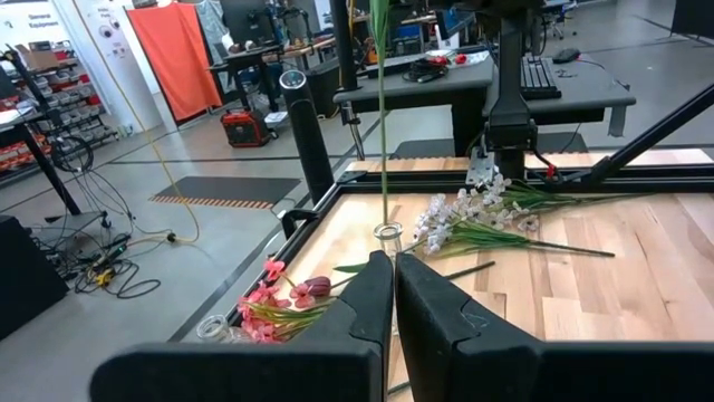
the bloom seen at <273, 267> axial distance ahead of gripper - 14 inches
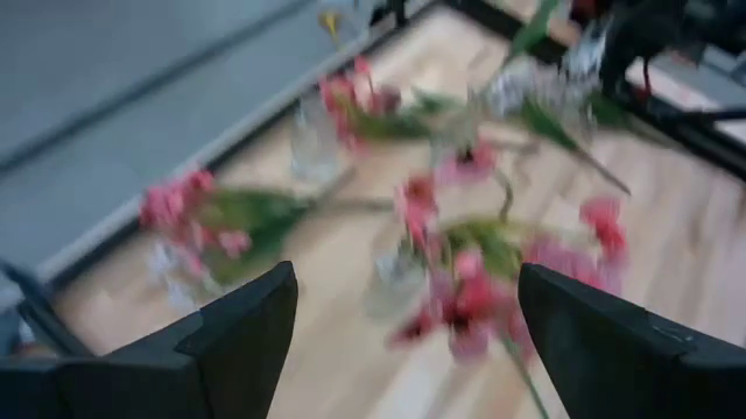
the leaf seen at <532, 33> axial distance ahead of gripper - 14 inches
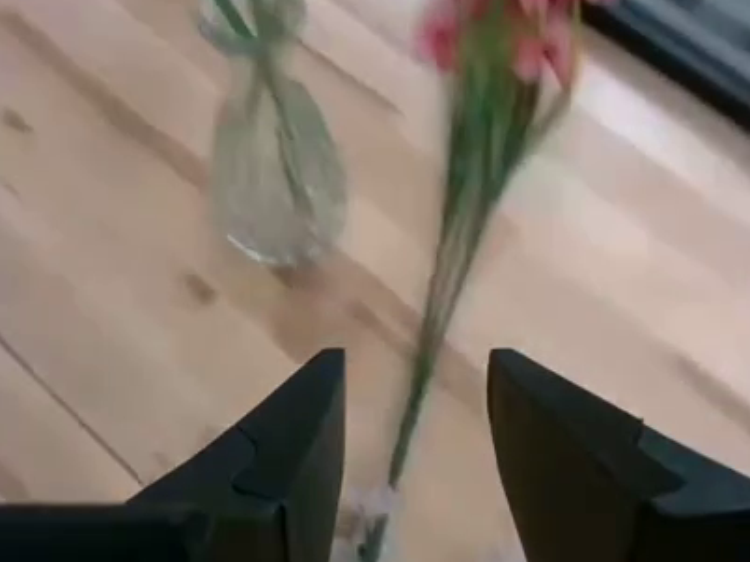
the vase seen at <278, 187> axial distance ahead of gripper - 9 inches
